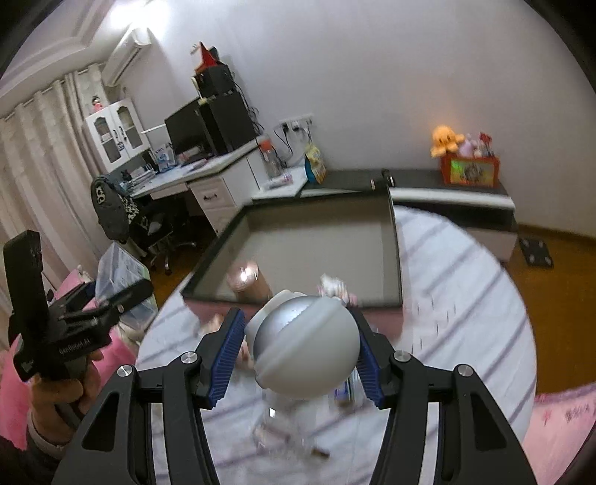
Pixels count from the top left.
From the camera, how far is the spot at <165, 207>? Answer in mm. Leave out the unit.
1736
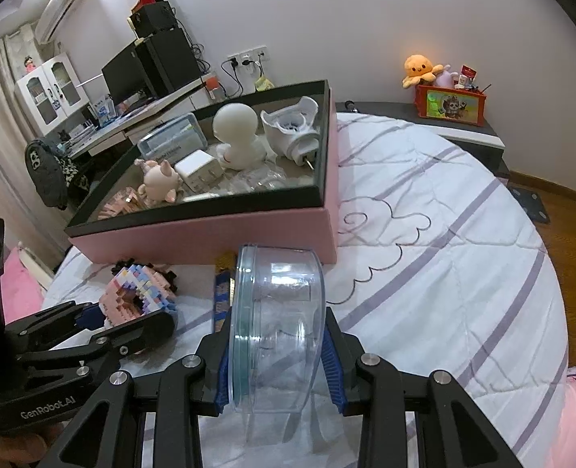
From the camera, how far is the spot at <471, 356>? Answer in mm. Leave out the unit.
90
